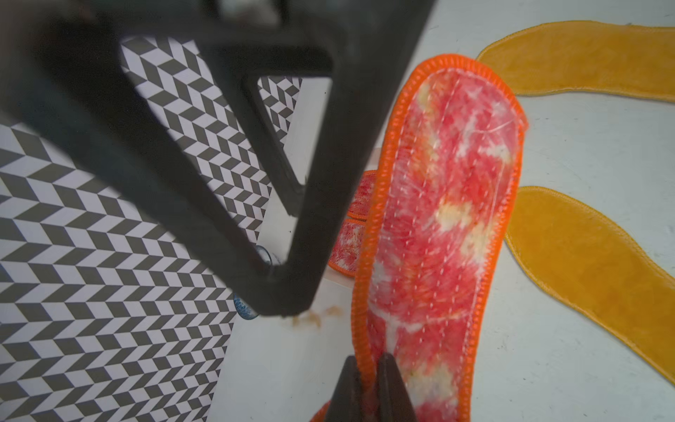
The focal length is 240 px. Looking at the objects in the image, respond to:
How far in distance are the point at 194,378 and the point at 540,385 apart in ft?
2.00

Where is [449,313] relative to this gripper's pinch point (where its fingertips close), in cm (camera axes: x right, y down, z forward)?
(3.8, -1.6, 0.1)

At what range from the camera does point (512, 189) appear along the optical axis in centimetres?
9.7

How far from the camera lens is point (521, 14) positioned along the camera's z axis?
0.914ft

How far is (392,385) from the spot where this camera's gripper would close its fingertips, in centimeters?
3.1

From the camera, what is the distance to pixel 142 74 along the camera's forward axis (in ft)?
1.15

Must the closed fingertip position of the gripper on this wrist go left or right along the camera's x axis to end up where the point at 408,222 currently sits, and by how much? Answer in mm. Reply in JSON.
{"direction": "right", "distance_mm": 21}

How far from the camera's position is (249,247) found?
0.06 meters

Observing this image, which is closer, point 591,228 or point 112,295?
point 591,228

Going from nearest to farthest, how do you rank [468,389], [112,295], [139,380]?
[468,389], [112,295], [139,380]

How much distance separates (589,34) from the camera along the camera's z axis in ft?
0.77

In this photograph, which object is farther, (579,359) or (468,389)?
(579,359)

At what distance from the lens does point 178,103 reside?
1.266ft

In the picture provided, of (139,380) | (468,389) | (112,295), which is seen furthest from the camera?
(139,380)

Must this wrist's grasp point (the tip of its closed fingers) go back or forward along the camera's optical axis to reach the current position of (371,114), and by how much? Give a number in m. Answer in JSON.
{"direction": "back", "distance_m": 0.051}

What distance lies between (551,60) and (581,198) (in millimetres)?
143

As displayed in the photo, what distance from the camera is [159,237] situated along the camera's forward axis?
0.41 meters

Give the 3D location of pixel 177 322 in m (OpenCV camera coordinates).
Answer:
(-0.346, 0.180, 0.458)

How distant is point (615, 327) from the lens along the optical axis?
0.642ft

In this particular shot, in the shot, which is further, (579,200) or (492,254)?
(579,200)

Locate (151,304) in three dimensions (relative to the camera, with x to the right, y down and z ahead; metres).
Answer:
(-0.365, 0.135, 0.421)

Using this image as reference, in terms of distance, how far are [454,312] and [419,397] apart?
33mm

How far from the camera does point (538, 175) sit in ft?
0.80

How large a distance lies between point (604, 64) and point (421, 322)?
1.016ft

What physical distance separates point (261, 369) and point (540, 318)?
450mm

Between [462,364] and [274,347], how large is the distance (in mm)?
421

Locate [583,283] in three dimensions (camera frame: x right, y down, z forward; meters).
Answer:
(0.205, 0.049, 0.212)
